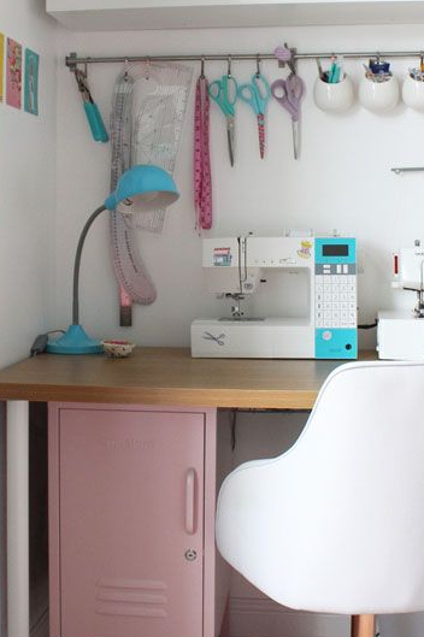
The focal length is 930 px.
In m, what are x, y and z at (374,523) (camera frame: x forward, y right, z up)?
(1.63, 0.28, -0.35)

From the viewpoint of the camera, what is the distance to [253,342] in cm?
227

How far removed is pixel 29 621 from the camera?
2.29 meters

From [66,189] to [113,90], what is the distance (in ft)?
1.00

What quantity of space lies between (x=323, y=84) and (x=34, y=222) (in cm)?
84

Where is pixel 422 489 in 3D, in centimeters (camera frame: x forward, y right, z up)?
(161, 36, -29)

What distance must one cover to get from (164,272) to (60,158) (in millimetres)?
435

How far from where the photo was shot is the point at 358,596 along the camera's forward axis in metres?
1.69

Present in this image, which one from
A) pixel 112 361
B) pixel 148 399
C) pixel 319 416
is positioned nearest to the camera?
pixel 319 416

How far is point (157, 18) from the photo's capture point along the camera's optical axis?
7.84 feet

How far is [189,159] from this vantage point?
2.57 m

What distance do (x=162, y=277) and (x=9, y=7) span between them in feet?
2.72

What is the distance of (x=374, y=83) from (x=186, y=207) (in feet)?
1.99

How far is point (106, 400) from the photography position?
6.30 ft

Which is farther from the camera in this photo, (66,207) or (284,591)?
(66,207)

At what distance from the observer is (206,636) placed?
2.09m

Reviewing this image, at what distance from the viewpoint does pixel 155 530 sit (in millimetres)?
2080

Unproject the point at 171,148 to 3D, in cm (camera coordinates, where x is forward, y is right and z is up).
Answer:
(255, -11, 47)

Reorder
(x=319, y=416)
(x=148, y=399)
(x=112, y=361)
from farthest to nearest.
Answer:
(x=112, y=361) → (x=148, y=399) → (x=319, y=416)

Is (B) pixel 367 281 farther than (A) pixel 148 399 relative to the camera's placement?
Yes

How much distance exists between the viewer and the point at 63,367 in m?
2.16

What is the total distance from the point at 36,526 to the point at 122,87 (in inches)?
47.4

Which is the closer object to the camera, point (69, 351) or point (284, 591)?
point (284, 591)
